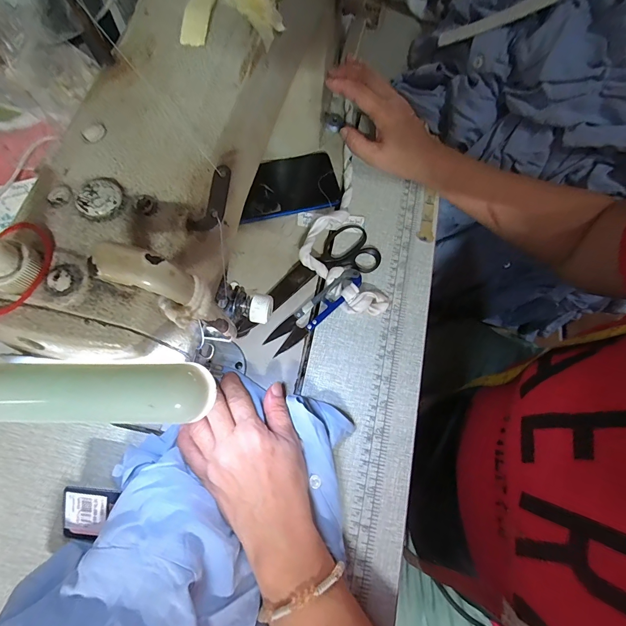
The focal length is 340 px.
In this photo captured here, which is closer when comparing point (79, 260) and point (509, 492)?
point (79, 260)

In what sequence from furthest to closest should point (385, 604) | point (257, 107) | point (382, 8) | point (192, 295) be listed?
point (382, 8) → point (385, 604) → point (257, 107) → point (192, 295)

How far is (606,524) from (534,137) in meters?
0.40

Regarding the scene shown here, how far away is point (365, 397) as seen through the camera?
1.093ft

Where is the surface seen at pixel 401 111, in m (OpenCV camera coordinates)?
(0.093, -0.213, 0.363)

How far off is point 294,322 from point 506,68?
37.9 cm

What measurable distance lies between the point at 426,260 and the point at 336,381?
0.553ft

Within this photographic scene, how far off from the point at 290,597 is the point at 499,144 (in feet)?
1.66

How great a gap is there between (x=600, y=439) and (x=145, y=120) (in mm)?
334

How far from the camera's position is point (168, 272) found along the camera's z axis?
0.11 m

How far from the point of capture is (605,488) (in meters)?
0.22

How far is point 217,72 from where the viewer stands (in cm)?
17.4

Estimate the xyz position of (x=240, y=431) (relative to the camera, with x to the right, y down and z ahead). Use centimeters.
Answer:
(-5.8, 9.6, 27.7)

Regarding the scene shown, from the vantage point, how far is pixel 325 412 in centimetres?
31.2

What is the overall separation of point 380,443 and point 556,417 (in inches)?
5.61

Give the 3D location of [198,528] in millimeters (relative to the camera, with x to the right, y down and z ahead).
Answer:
(-82, 154, 246)

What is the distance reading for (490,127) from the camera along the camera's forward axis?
42.5cm

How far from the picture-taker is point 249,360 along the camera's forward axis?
1.127 ft

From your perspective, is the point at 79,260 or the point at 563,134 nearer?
the point at 79,260

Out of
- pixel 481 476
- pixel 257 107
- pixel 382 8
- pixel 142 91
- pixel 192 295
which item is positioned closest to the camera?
pixel 192 295

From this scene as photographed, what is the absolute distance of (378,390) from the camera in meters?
0.34

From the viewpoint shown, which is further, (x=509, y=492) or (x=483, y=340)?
(x=483, y=340)

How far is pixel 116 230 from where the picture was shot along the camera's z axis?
14.0 centimetres
